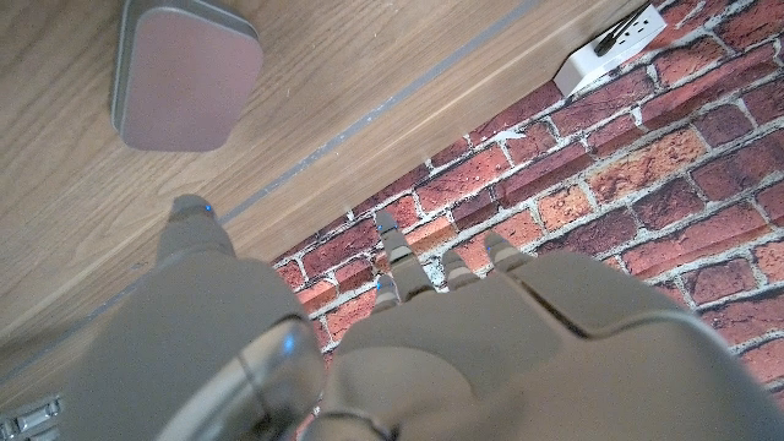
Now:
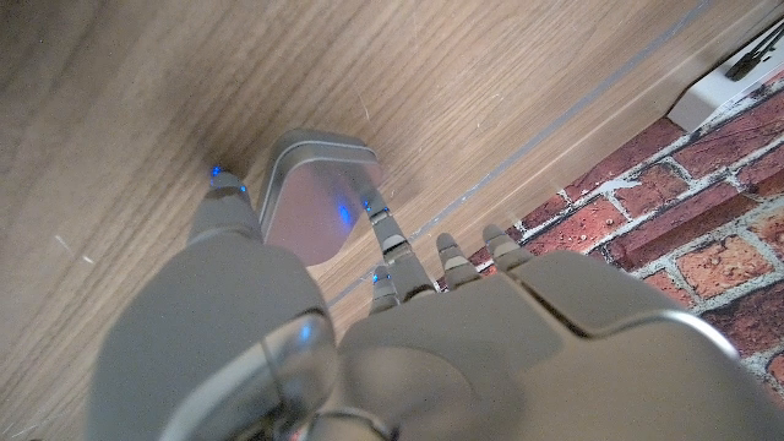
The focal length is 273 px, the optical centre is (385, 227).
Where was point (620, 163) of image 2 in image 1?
[514, 116]
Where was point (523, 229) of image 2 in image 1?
[431, 167]
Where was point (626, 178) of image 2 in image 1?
[516, 130]
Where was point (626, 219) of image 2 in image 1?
[510, 166]
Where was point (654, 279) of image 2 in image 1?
[521, 216]
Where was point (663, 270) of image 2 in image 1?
[528, 208]
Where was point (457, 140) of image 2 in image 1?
[354, 46]
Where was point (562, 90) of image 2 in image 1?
[457, 20]
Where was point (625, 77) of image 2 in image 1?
[514, 25]
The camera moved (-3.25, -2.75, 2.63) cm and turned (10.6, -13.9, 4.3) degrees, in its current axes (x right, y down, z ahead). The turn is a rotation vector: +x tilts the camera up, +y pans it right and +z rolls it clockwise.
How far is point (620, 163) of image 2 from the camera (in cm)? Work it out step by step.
Same point in image 1: (514, 116)
Lens distortion: small, but non-square pixels can throw off triangulation
Depth by eye ~ 45.3 cm
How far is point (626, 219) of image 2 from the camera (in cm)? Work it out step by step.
Same point in image 1: (510, 166)
Lens distortion: small
Corrected for the turn = (510, 166) rotated by (-10.6, 13.9, -4.3) degrees = (593, 199)
Parallax in x = 593 - 626 = -33 px
Pixels from centre = 593 - 385 = 208 px
Depth = (focal length * move right - pixels from centre * move ahead) / parallax = (273 * (-3.25) - 208 * 2.63) / (-33) = (-887.25 - 547.04) / (-33) = -1434.29 / (-33) = 43.5 cm
